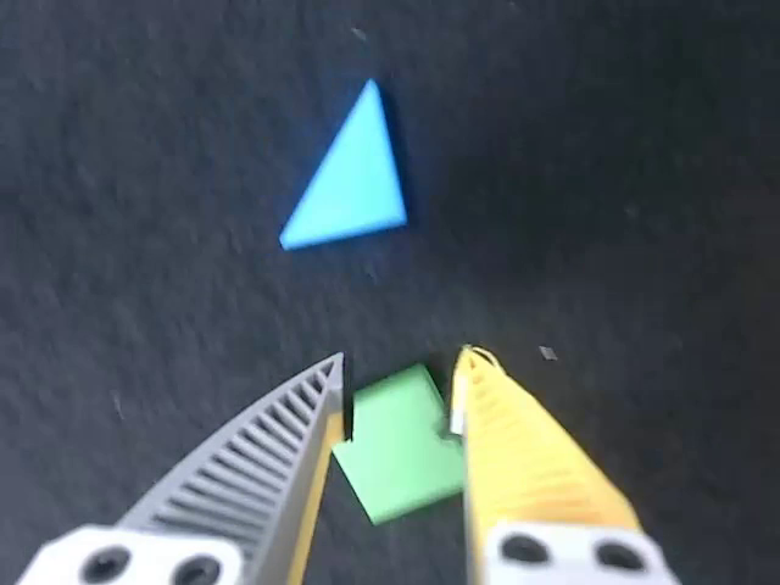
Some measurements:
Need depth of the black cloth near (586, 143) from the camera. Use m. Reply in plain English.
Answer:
It's 0.138 metres away.
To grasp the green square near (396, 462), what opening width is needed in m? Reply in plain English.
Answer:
Just about 0.031 metres.
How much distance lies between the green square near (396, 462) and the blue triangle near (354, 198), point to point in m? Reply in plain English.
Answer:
approx 0.075 metres
